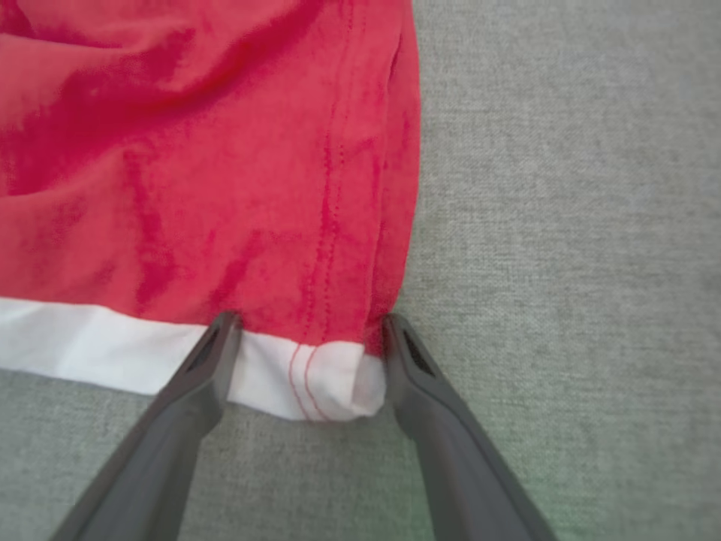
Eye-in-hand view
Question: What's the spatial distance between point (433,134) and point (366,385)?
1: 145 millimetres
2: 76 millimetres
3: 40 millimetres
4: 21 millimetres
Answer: 2: 76 millimetres

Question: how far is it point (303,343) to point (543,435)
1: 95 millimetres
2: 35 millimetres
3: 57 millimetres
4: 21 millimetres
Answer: 3: 57 millimetres

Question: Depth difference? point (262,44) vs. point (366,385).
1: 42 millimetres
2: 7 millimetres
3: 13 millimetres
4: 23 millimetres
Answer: 4: 23 millimetres

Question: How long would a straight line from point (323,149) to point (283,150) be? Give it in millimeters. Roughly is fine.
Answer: 11 millimetres

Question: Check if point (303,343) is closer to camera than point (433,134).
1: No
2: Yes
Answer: 2: Yes

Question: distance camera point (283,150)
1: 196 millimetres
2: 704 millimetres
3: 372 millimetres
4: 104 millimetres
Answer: 4: 104 millimetres

